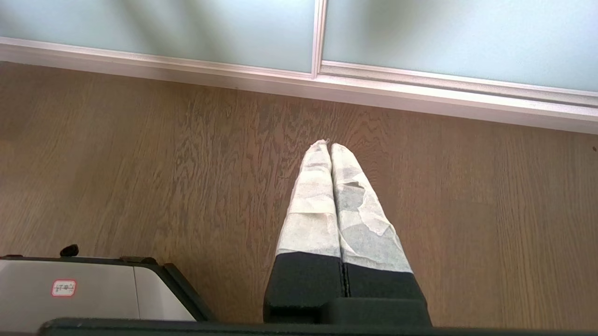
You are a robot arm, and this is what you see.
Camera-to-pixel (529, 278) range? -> 68.8 centimeters
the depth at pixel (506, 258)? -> 69.6 centimeters
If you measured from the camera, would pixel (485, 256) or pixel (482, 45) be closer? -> Pixel (482, 45)
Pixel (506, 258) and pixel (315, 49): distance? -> 64.6 centimeters
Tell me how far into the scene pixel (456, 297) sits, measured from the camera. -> 67.3 centimeters
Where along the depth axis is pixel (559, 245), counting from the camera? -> 70.7 centimeters
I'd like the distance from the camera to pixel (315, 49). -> 62.8 centimeters
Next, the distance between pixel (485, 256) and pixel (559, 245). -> 18.6 centimeters
